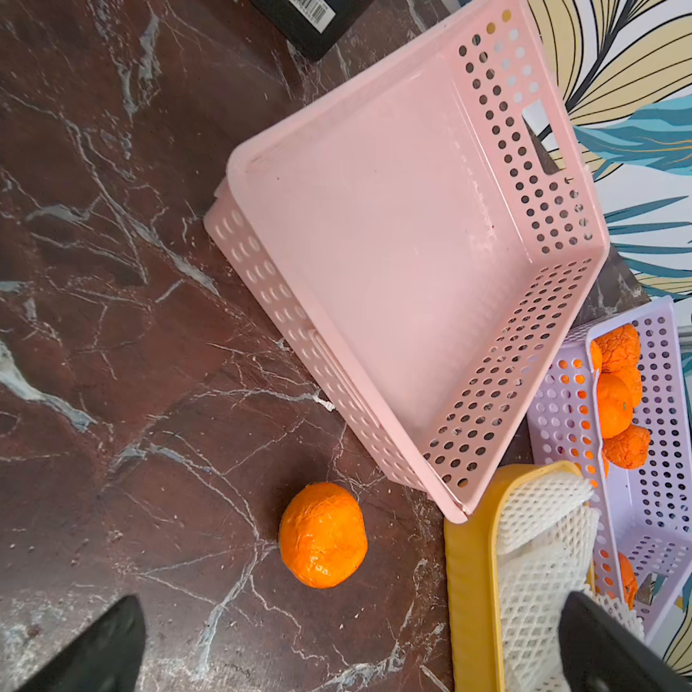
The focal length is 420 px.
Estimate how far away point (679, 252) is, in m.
0.660
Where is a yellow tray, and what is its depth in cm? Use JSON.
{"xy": [471, 537], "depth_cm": 35.6}
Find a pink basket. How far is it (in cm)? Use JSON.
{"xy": [416, 256], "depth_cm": 38.3}
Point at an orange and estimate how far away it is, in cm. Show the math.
Location: (325, 542)
Edges: (279, 543), (364, 528)
Size in pixels = √((364 - 279)² + (543 - 528)²) = 86 px
Physical size ≈ 5.8 cm
Depth = focal length × physical size / size in pixels = 420 × 5.8 / 86 = 28.3 cm
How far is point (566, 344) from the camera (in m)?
0.424
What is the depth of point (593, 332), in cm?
41.4
